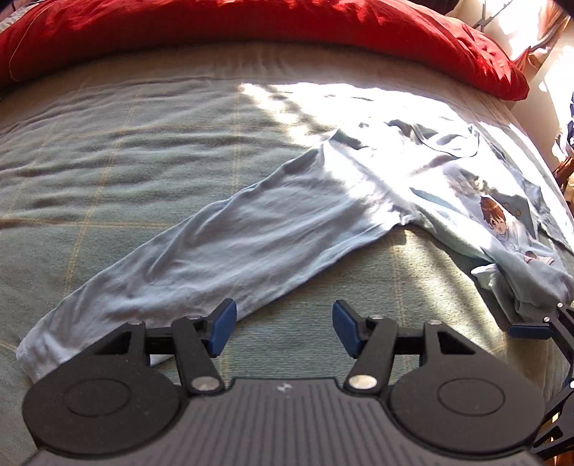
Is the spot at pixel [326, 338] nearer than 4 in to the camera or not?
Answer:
Nope.
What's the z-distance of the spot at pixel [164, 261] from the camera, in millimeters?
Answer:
221 mm.
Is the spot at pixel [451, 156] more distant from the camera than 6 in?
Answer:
Yep.
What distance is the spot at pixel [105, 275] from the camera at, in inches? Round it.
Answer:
8 in.
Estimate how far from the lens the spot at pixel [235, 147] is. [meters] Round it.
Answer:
0.30 m.
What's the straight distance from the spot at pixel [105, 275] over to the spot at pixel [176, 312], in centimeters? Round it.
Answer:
8 cm.
